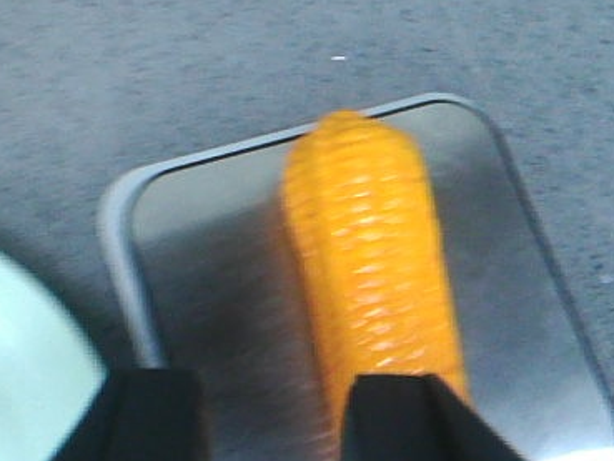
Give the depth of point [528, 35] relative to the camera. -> 34.5 centimetres
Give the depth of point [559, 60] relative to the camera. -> 34.4 centimetres
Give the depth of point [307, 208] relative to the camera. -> 25.0 centimetres
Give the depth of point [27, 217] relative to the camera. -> 28.7 centimetres
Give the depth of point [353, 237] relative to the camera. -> 23.5 centimetres
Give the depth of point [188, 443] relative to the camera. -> 9.4 centimetres
